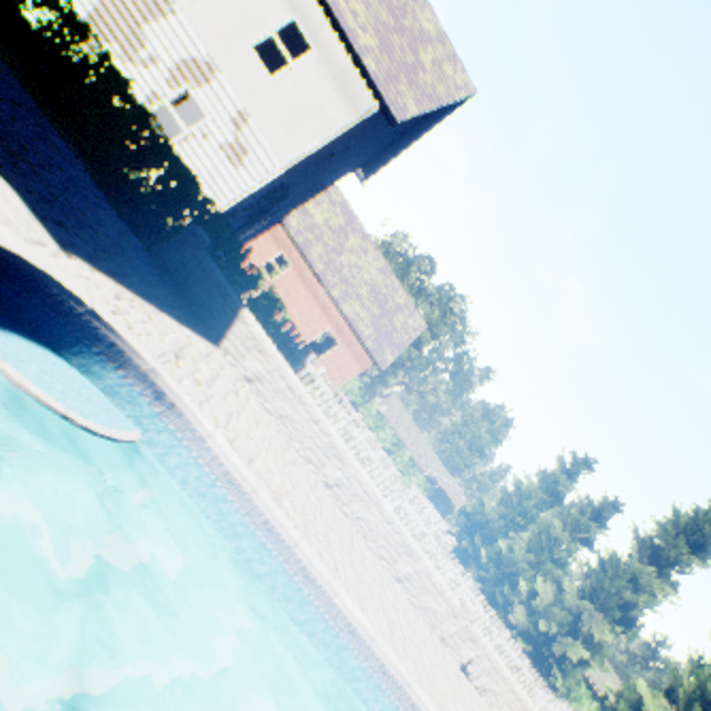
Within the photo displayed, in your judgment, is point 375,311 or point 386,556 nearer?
point 386,556

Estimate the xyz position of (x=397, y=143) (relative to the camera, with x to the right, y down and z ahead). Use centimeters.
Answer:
(195, -836, 2976)

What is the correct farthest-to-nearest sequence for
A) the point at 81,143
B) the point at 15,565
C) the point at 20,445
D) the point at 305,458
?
the point at 81,143 → the point at 305,458 → the point at 20,445 → the point at 15,565

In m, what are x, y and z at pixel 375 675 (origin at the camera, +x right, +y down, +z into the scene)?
(0.26, 4.29, 8.58)

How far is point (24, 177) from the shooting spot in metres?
8.63

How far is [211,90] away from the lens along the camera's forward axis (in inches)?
832

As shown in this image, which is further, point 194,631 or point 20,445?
point 194,631

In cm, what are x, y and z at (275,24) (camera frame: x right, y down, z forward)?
(-194, -883, 2113)

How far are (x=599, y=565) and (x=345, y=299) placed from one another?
21.2 meters

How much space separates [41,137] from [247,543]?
6.81 metres

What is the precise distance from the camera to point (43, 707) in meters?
5.49

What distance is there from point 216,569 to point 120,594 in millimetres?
1678

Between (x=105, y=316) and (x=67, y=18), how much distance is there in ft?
35.3

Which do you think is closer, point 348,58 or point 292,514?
point 292,514

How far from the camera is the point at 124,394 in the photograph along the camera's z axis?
7.99 meters

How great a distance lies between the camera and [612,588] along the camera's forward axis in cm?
2974

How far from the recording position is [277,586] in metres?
8.41

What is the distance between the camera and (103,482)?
7.27m

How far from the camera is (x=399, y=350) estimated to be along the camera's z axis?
43867mm

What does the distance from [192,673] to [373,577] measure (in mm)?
4007

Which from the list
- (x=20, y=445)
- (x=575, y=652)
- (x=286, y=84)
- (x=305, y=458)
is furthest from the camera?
(x=575, y=652)

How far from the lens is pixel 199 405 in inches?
341

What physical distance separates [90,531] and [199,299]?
21.3ft
